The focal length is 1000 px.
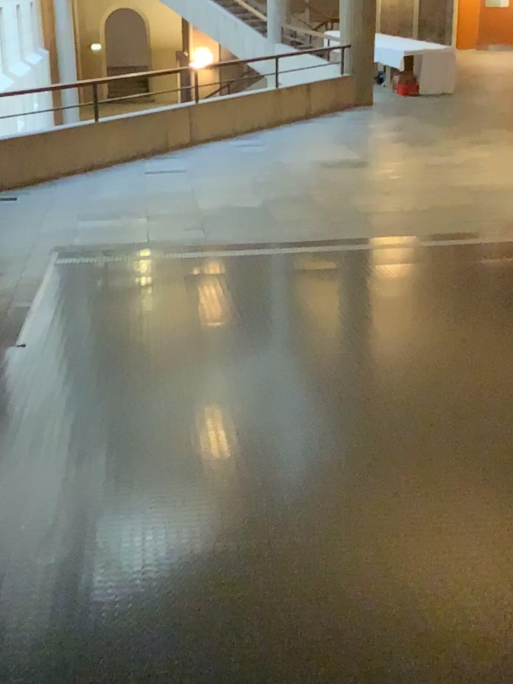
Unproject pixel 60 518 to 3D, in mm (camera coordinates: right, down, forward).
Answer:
(-621, 559, 3151)

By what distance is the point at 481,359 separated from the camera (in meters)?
4.45

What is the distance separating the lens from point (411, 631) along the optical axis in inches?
99.6

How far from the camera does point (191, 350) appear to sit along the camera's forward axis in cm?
471

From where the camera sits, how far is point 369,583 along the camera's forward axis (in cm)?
274

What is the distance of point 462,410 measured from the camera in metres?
3.94

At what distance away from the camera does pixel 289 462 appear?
11.7 ft

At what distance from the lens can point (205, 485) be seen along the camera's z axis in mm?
3379

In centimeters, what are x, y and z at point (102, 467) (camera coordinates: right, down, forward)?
(-55, 44, 353)

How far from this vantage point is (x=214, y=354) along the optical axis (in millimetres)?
4660

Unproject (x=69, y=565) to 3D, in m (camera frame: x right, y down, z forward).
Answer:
(-0.54, 0.64, 2.86)

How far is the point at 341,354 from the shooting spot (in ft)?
15.1
